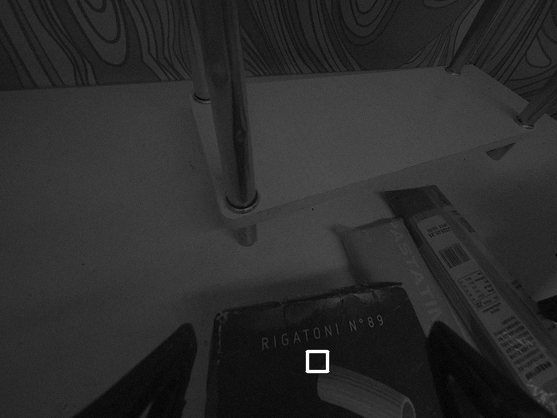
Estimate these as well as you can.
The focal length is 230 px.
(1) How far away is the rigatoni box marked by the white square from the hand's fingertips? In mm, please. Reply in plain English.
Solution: About 69 millimeters from the rigatoni box marked by the white square.
